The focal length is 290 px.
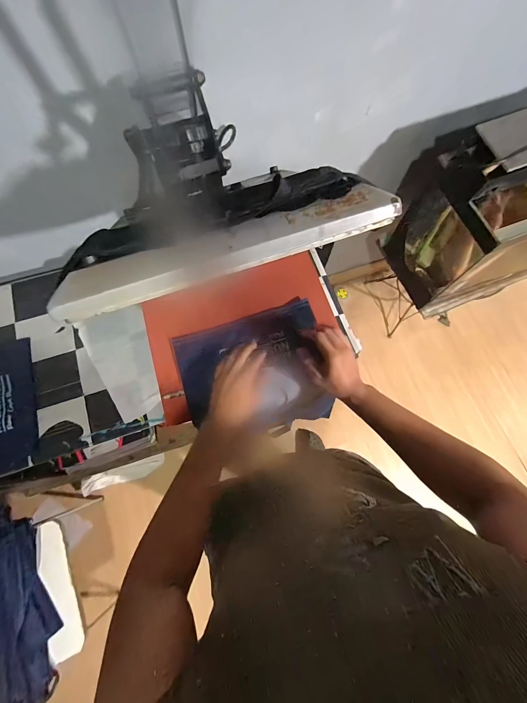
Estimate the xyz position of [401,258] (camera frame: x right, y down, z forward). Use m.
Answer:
(0.554, -0.373, 1.146)

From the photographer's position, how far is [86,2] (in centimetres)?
48.6

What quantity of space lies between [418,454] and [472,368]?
152.0cm

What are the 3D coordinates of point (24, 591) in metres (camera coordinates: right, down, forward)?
(-0.713, 0.715, 0.852)

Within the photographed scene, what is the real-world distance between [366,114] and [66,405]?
1.082 metres

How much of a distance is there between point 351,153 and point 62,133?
72.7cm

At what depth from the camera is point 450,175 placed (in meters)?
0.839

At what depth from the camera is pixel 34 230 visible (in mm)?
890

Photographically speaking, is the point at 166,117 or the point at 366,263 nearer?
the point at 166,117

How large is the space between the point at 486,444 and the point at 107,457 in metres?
1.819

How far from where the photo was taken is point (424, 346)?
1.619 metres

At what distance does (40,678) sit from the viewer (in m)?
0.819

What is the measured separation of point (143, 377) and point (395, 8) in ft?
3.286

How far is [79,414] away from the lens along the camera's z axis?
702mm

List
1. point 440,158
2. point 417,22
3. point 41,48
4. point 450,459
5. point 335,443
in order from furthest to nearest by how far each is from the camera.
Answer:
point 335,443 > point 440,158 > point 417,22 > point 41,48 > point 450,459

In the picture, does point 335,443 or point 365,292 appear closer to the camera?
point 335,443

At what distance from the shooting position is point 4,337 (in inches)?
28.89

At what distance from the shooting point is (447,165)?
83.7 centimetres

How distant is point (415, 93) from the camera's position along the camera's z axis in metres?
0.790

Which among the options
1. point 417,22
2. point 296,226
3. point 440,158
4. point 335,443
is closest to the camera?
point 296,226

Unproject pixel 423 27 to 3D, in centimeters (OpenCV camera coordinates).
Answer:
(36.1, -73.2, 64.6)

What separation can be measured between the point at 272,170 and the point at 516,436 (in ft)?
6.070

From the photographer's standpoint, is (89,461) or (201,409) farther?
(89,461)
